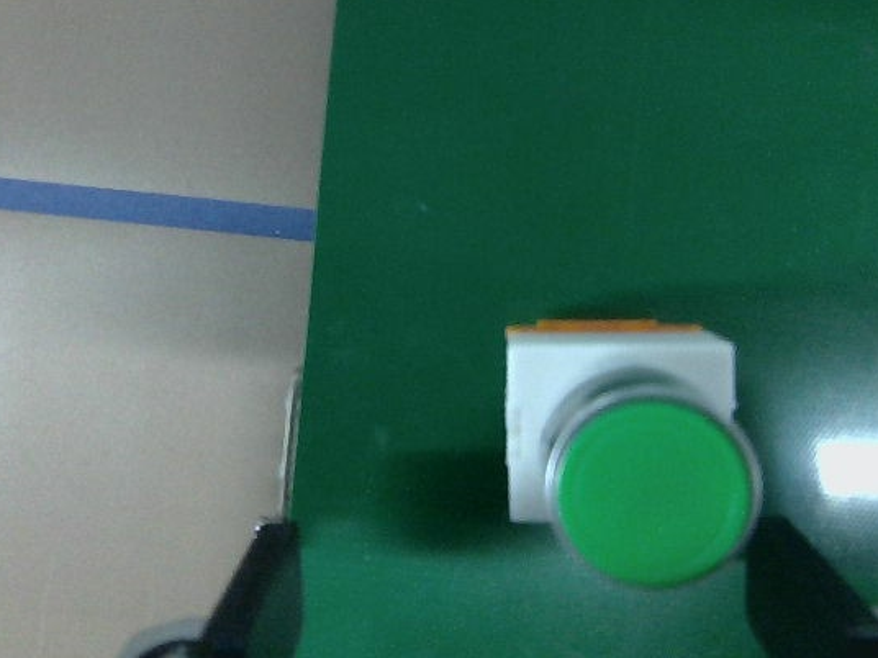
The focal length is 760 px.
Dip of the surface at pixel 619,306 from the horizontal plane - 0°
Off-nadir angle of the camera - 11°
